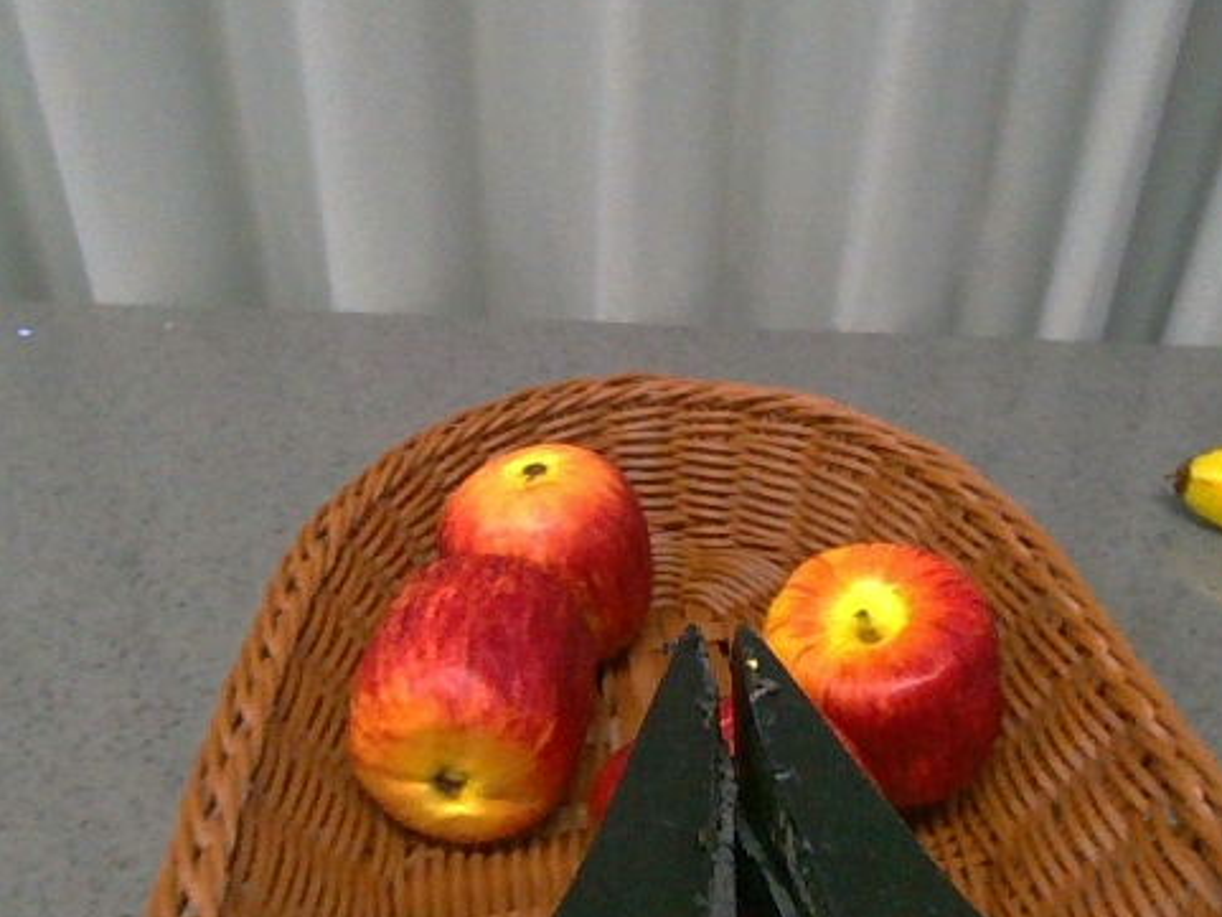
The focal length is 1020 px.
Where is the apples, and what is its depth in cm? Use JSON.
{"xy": [885, 656], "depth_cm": 25.7}
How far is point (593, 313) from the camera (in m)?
0.603
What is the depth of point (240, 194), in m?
0.614
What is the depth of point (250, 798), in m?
0.235
